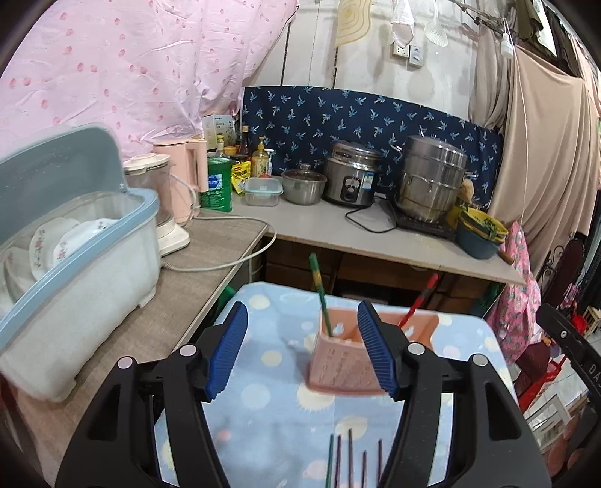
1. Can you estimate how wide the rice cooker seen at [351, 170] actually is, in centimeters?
22.0 cm.
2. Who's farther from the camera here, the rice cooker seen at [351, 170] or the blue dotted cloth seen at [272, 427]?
The rice cooker.
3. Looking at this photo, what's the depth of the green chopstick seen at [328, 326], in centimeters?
29.5 cm.
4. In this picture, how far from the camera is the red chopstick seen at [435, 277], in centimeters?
29.0 cm.
